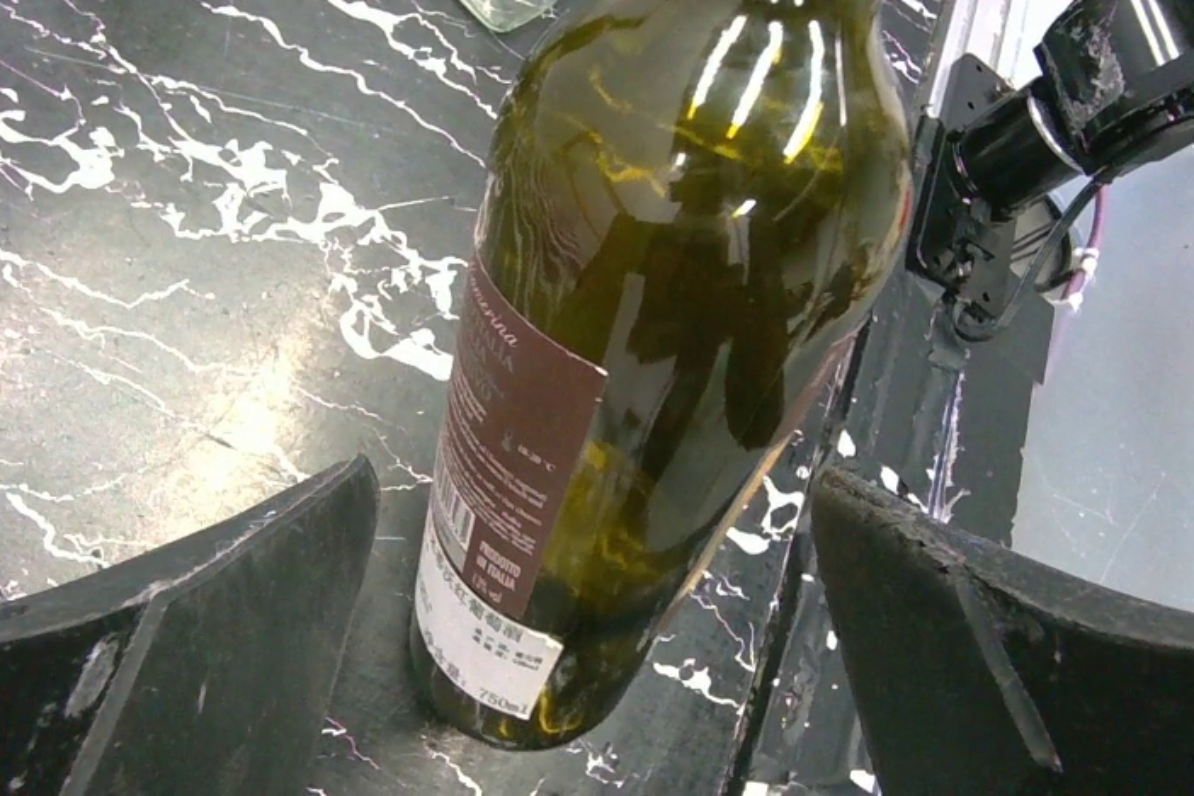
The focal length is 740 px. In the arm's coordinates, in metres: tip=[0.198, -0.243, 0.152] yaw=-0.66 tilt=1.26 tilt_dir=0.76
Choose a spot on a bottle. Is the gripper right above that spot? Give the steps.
Bottle: pixel (696, 213)
Where the gripper would land: (588, 482)
Gap right in the image ≈ -0.011 m (measured parallel to the ground, though from here the point appears right of the landing spot)
Gap up in the image ≈ 0.023 m
Image right, in the arm's axes = (cos(yaw), sin(yaw)) = (cos(-0.66), sin(-0.66)) = (0.790, -0.613)
Image up, in the arm's axes = (-sin(yaw), cos(yaw)) = (0.613, 0.790)
Move = gap right · image right + gap up · image up = -0.011 · (0.790, -0.613) + 0.023 · (0.613, 0.790) = (0.005, 0.025) m
Target = tip + move = (0.198, -0.243) + (0.005, 0.025) = (0.203, -0.218) m
Distance to move = √(0.005² + 0.025²) = 0.025 m
Lined up (within 0.02 m)? 0.025 ≥ 0.02, so no
